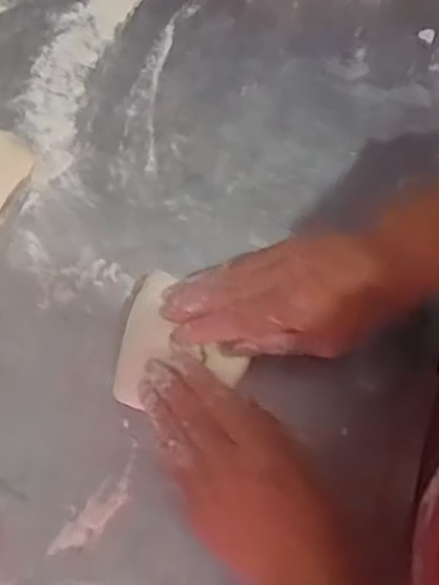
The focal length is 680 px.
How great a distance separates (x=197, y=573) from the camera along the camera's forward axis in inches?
18.24

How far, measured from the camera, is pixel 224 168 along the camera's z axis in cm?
53.8

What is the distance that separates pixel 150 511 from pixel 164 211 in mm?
214

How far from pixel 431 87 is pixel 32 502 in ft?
1.489

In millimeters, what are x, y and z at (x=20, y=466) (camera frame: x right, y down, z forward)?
(-136, 117, 464)

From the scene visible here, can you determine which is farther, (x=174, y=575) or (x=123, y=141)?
(x=123, y=141)

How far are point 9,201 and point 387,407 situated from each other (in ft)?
1.034

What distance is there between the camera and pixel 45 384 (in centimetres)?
47.9

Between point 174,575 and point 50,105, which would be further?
point 50,105

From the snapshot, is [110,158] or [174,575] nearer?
[174,575]

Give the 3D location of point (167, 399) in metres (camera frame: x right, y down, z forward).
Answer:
(-0.034, 0.066, 0.442)

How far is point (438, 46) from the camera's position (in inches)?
23.64

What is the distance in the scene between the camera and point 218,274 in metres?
0.454

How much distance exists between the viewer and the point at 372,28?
58.8 cm

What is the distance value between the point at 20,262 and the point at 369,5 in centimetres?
37.5

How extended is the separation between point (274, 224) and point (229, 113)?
0.334ft

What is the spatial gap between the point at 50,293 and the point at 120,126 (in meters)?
0.148

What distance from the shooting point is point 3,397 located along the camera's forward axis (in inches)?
18.53

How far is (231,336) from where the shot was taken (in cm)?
44.0

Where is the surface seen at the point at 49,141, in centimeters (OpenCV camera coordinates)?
(-13.5, -12.0, 51.5)

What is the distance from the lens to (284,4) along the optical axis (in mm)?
581
